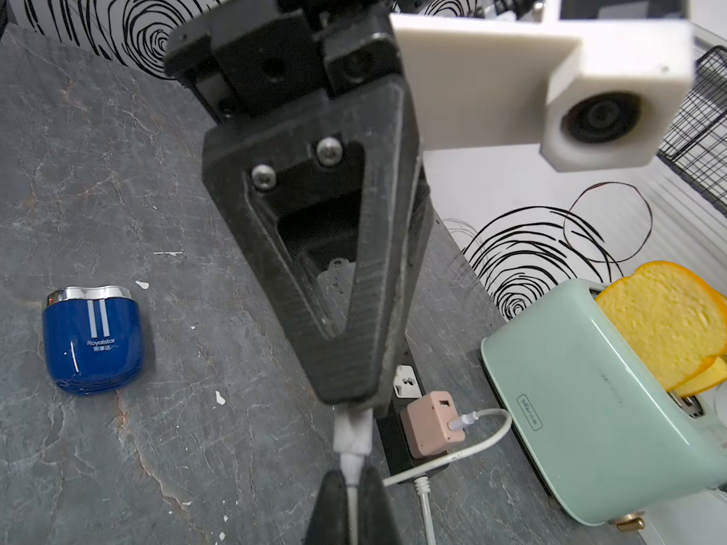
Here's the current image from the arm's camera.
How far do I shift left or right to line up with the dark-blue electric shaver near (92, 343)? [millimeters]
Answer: 169 millimeters to the left, more or less.
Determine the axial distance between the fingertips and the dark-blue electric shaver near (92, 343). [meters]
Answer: I'd say 0.125 meters.
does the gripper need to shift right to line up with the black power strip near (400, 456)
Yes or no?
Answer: Yes
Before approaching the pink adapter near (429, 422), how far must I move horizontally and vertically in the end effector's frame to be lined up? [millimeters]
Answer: The in-plane displacement from the gripper axis to the pink adapter near (429, 422) amounts to 65 millimeters to the right and 139 millimeters down.
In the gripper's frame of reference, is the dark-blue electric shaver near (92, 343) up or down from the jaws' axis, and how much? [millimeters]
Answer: Go 46 millimeters down.
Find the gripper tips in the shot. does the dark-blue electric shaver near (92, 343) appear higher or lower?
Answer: The dark-blue electric shaver near (92, 343) is higher in the shot.
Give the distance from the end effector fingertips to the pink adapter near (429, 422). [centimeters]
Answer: Around 21.8 centimeters to the pink adapter near (429, 422).
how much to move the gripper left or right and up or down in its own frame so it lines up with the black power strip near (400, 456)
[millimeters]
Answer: Move the gripper 43 millimeters to the right and 181 millimeters down.
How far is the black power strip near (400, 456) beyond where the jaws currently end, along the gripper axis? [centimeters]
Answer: The black power strip near (400, 456): 15.7 centimeters.
